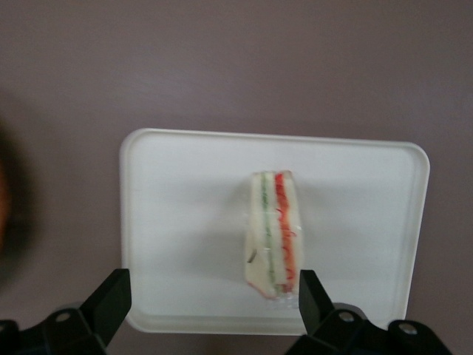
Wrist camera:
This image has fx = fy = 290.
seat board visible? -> No.
